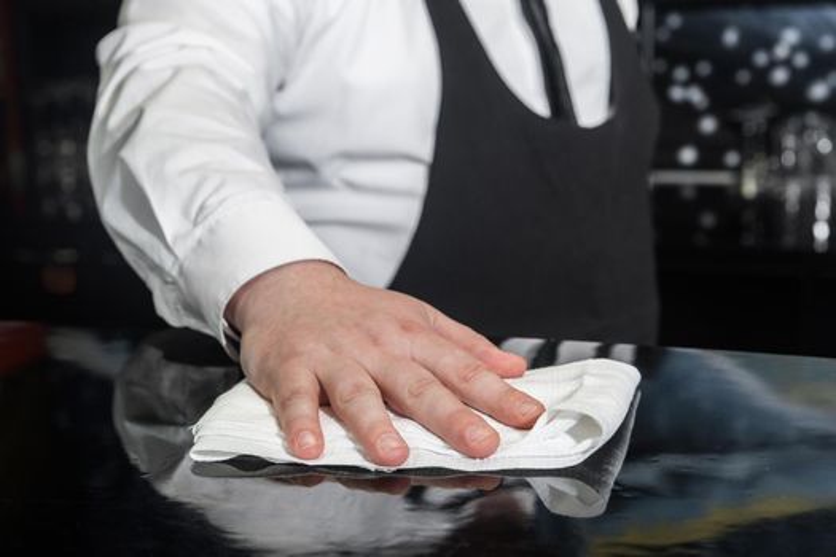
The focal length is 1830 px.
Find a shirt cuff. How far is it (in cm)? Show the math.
Position in the image: (241, 258)
Edge pixels: (182, 314), (293, 210)
Size in the image = sqrt((293 - 182)^2 + (314 - 210)^2) = 152 px
Actual size ≈ 9.1 cm
Distance = focal length * actual size / size in the image = 1830 * 9.1 / 152 = 109.6 cm
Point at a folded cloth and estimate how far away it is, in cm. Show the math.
Position in the image: (539, 446)
Edge pixels: (195, 443), (625, 414)
Size in the image = sqrt((625 - 195)^2 + (443 - 414)^2) = 431 px
Actual size ≈ 21.1 cm
Distance = focal length * actual size / size in the image = 1830 * 21.1 / 431 = 89.6 cm
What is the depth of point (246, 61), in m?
1.31
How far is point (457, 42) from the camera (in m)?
1.42
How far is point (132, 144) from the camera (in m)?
1.19
